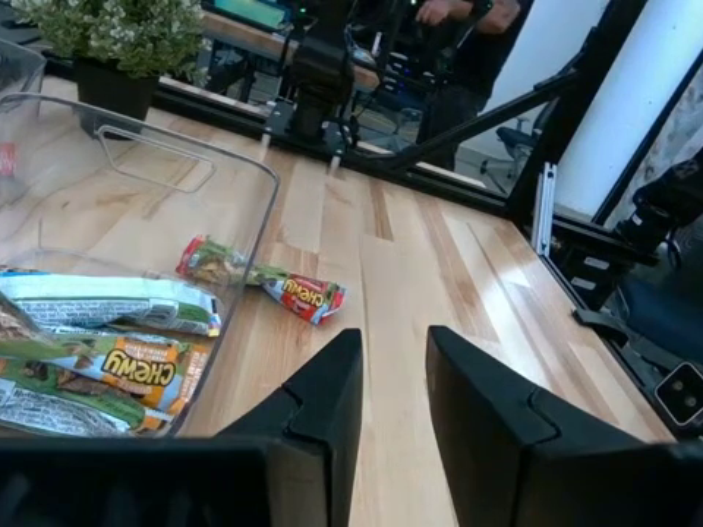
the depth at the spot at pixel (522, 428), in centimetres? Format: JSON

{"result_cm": 6}

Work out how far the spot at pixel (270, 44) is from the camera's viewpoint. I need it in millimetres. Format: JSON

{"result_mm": 2061}

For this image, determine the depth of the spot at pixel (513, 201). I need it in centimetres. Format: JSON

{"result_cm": 80}

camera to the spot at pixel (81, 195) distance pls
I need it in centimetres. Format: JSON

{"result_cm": 43}

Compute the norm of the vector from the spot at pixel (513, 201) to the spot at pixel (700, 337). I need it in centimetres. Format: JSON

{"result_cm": 144}

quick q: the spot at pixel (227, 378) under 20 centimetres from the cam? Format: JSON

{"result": false}

